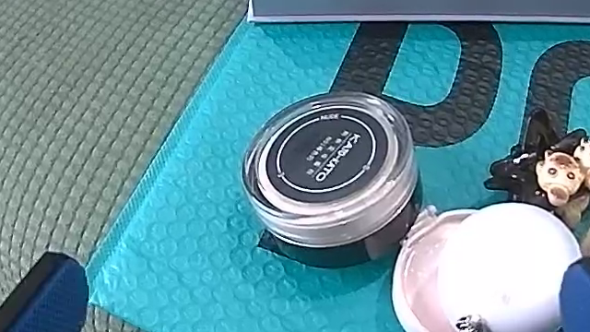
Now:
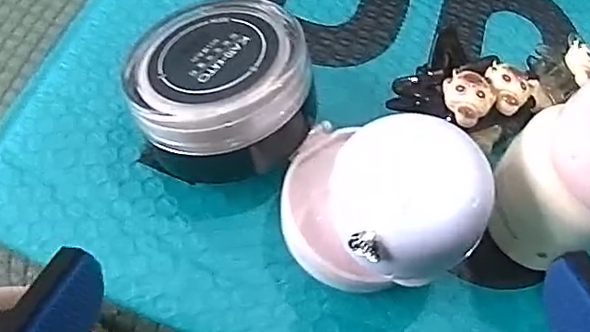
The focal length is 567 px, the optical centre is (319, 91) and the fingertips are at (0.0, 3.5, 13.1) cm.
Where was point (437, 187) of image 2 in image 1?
[532, 271]
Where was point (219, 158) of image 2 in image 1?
[337, 249]
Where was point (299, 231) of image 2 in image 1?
[409, 309]
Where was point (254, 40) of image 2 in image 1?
[364, 137]
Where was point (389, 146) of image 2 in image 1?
[491, 236]
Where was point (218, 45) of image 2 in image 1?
[331, 143]
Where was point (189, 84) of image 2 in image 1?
[307, 183]
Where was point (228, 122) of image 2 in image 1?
[345, 219]
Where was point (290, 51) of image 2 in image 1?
[398, 148]
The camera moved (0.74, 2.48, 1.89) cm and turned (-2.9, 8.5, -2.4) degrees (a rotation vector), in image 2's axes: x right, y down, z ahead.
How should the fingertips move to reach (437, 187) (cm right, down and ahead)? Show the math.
In image 1: (532, 271)
Lens distortion: too large to triangulate
Estimated depth ≈ 15.0 cm
Right of the camera = (x - centre x) × depth / focal length = (437 - 319) × 15.0 / 567 = 3.1 cm
Down from the camera = (y - centre y) × depth / focal length = (187 - 91) × 15.0 / 567 = 2.5 cm
Offset = (right, down, depth) - fingertips = (3.1, 2.5, 15.0) - (0.0, 3.5, 13.1) = (3.1, -1.0, 1.9) cm
Would closing now pinch that exact spot? no
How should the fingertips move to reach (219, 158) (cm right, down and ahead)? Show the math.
In image 1: (337, 249)
Lens distortion: too large to triangulate
Estimated depth ≈ 18.3 cm
Right of the camera = (x - centre x) × depth / focal length = (219 - 319) × 18.3 / 567 = -3.2 cm
Down from the camera = (y - centre y) × depth / focal length = (158 - 91) × 18.3 / 567 = 2.2 cm
Offset = (right, down, depth) - fingertips = (-3.2, 2.2, 18.3) - (0.0, 3.5, 13.1) = (-3.2, -1.3, 5.2) cm
Would closing now pinch that exact spot? no
